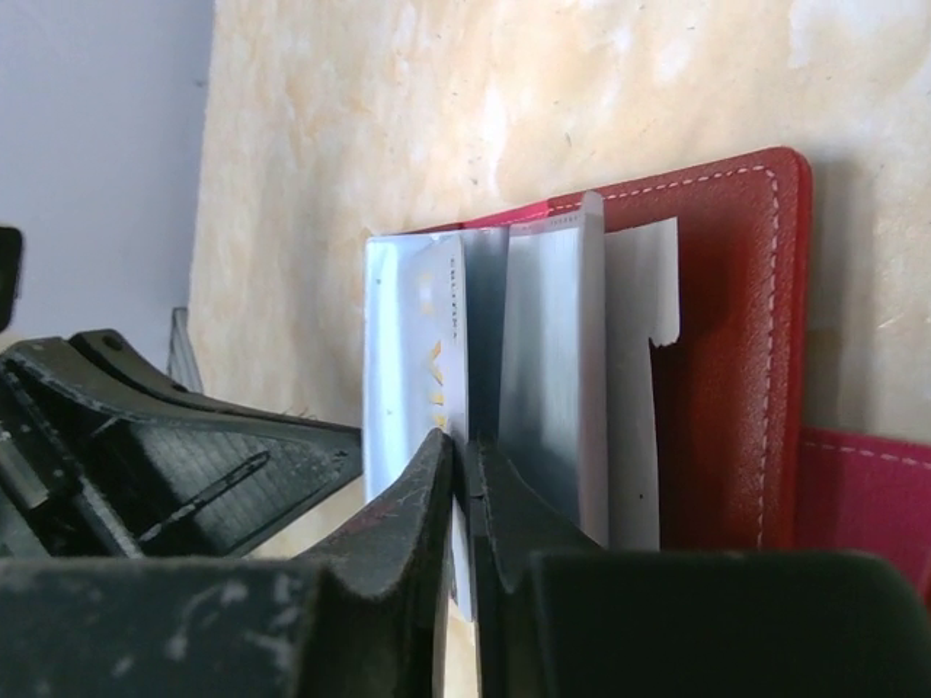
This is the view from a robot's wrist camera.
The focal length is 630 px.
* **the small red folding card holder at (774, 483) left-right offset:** Right by 50 mm
